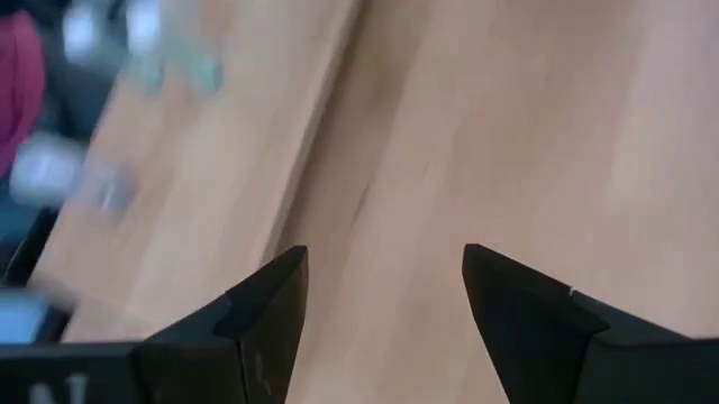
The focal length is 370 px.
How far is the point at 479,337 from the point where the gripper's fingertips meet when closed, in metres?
0.137

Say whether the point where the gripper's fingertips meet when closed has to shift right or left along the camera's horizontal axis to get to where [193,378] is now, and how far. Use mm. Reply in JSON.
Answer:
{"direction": "left", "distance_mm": 31}

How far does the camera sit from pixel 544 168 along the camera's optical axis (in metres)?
0.230

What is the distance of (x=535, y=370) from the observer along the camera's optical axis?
73 millimetres

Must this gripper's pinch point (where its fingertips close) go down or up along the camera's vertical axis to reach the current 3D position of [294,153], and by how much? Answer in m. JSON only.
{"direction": "up", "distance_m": 0.050}

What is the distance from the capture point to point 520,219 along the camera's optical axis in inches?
8.90

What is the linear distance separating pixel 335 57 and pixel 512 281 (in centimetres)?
21.4

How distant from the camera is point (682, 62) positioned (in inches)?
8.67

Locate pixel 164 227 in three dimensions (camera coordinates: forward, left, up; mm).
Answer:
(259, 143, -19)

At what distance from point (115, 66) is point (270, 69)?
10.9cm

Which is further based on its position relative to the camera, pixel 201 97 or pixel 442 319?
pixel 201 97

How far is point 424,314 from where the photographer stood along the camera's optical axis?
0.229m

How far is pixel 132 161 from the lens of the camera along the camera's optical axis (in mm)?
288

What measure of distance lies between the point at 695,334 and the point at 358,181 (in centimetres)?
21.2

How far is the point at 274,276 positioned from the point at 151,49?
8.19 inches

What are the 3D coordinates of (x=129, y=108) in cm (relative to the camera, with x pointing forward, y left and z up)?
(30.6, 20.0, 7.9)

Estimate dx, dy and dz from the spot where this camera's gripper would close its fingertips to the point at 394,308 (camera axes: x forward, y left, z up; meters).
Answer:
(0.127, -0.011, -0.052)

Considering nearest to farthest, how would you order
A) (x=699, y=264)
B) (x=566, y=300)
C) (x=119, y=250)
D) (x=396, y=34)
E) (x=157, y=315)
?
(x=566, y=300) < (x=699, y=264) < (x=157, y=315) < (x=119, y=250) < (x=396, y=34)

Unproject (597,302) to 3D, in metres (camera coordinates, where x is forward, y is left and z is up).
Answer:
(0.069, -0.045, -0.020)

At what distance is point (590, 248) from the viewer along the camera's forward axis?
20.9cm

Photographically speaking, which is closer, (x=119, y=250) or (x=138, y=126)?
(x=119, y=250)

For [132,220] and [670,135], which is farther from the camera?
[132,220]

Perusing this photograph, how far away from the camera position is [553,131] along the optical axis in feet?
0.768

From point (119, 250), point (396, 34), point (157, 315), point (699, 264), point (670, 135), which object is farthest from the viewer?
point (396, 34)

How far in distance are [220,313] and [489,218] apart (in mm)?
200

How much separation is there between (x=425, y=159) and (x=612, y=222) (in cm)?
12.0

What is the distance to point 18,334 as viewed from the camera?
12.73 inches
